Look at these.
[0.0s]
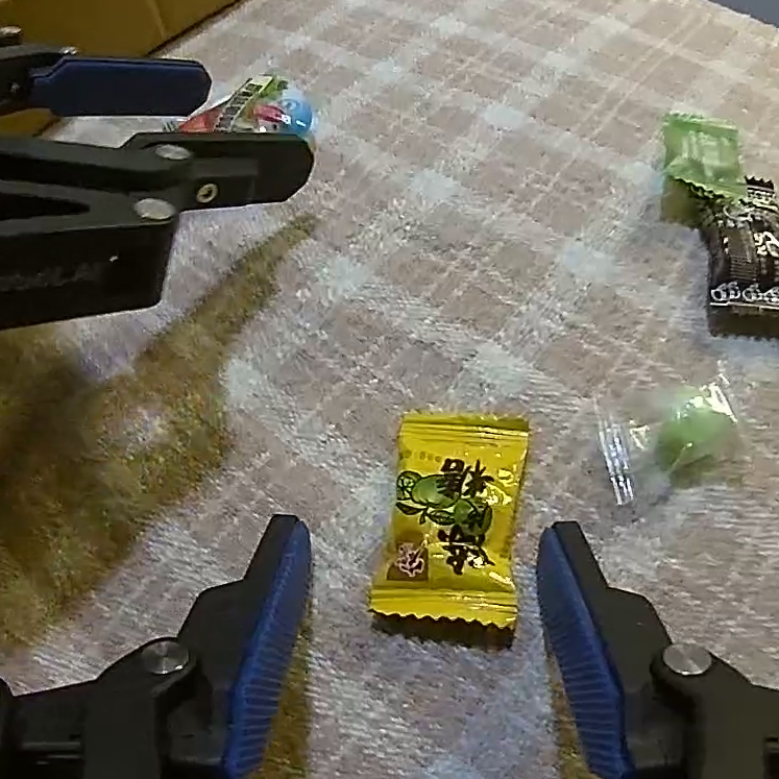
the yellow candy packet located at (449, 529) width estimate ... 0.9 inches
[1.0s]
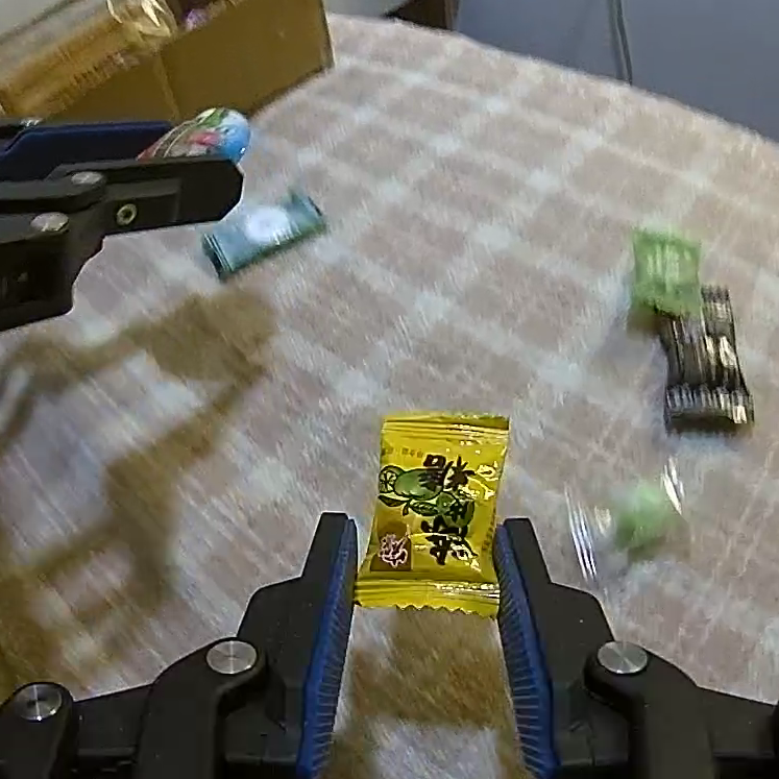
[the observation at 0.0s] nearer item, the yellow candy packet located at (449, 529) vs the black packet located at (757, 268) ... the yellow candy packet
